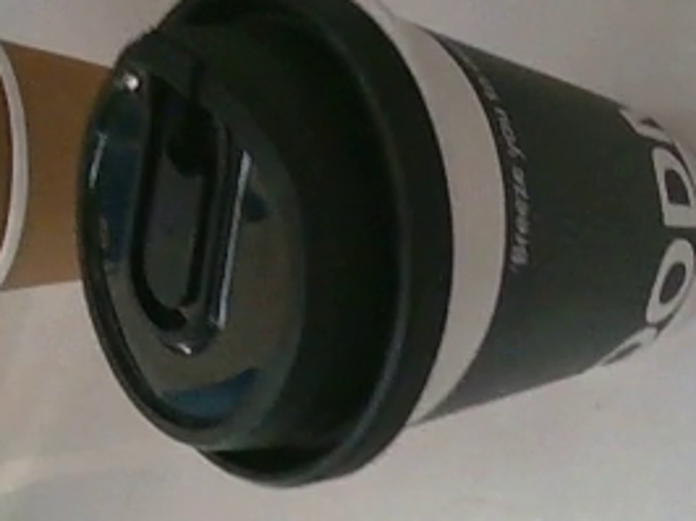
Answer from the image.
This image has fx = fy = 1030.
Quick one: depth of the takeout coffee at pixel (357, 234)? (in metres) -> approximately 0.151 m
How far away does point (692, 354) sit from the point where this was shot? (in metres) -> approximately 0.243 m
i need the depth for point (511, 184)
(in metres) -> approximately 0.166 m
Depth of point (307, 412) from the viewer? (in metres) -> approximately 0.160 m
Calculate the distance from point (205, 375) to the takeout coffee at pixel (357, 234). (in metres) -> approximately 0.038 m
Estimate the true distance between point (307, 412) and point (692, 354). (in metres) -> approximately 0.122 m
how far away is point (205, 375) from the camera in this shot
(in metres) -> approximately 0.169 m
